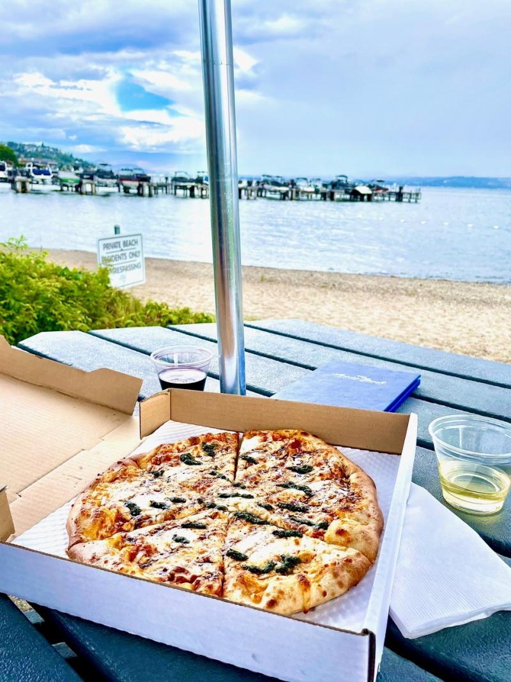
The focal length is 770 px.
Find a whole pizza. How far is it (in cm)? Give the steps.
Pixel: (236, 519)
Endpoints: (69, 514), (380, 522)
Apparent size = √((380 - 69)² + (522 - 514)²) = 311 px
Real size ≈ 27.9 cm
Depth = focal length · real size / apparent size = 770 · 27.9 / 311 = 69.1 cm
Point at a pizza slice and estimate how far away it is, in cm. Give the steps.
Pixel: (152, 488)
Endpoints: (67, 527), (236, 448)
Apparent size = √((236 - 67)² + (527 - 448)²) = 187 px
Real size ≈ 18.0 cm
Depth = focal length · real size / apparent size = 770 · 18.0 / 187 = 74.1 cm
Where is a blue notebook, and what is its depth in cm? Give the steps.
Pixel: (354, 387)
Endpoints: (273, 396), (418, 385)
Apparent size = √((418 - 273)² + (396 - 385)²) = 145 px
Real size ≈ 18.4 cm
Depth = focal length · real size / apparent size = 770 · 18.4 / 145 = 97.7 cm
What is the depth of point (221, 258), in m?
0.85
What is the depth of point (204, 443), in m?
0.81
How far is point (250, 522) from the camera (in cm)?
68.8
